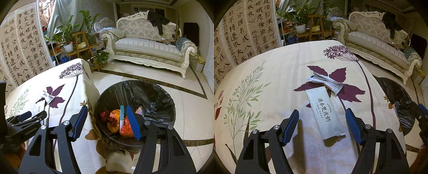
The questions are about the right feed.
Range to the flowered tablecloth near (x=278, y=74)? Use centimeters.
18.8cm
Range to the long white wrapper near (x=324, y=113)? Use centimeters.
11.5cm
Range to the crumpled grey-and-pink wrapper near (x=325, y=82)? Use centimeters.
15.3cm
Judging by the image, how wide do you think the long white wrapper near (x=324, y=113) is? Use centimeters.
3.2cm
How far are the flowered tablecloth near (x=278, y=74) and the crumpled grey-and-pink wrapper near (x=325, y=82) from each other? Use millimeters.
127mm
